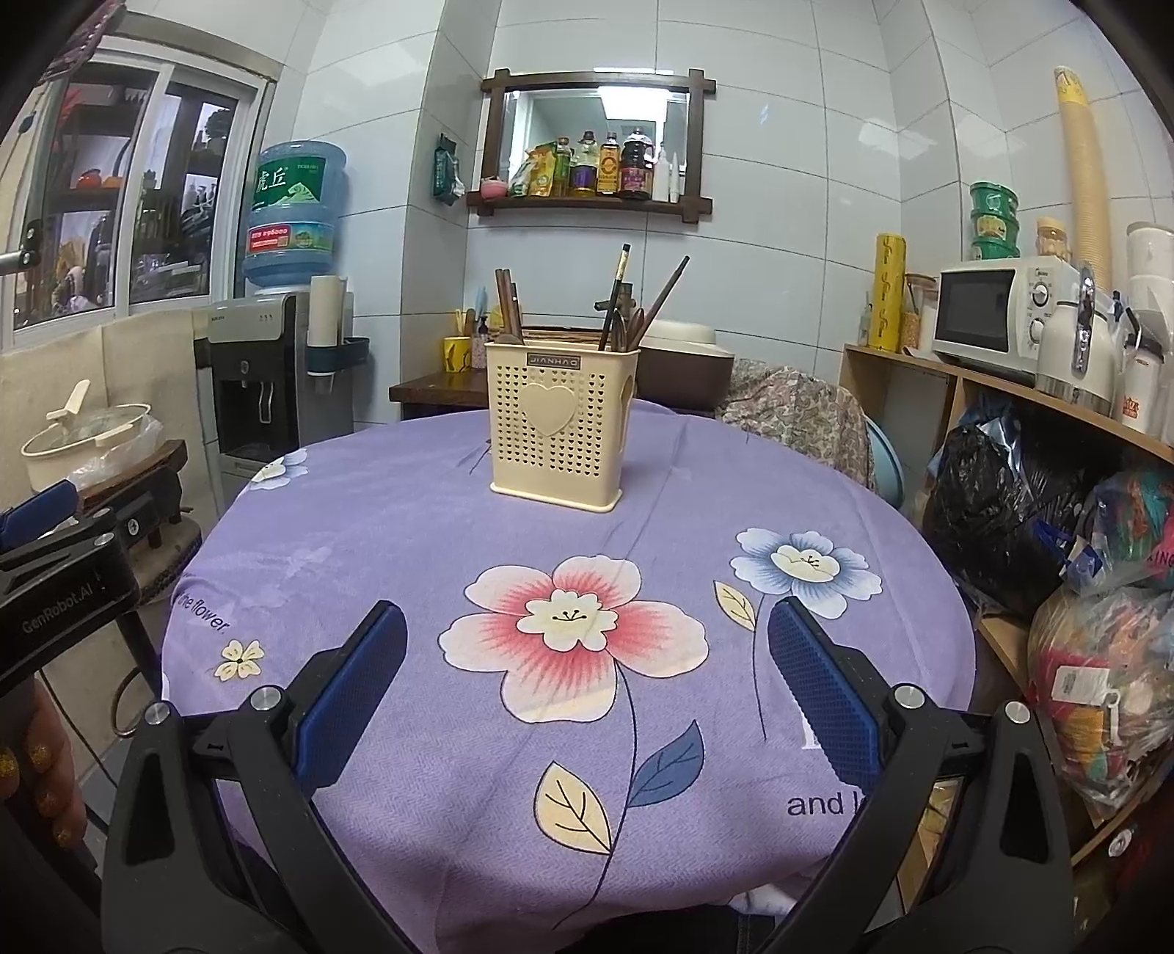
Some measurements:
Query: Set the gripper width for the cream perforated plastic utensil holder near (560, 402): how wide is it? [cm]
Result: Roughly 13.6 centimetres.
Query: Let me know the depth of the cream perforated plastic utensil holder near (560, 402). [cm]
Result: Roughly 41.5 centimetres.
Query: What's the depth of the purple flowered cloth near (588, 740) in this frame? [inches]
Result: Roughly 7.6 inches.
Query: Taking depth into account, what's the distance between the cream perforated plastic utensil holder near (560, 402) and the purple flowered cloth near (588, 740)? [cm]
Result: Roughly 29.7 centimetres.
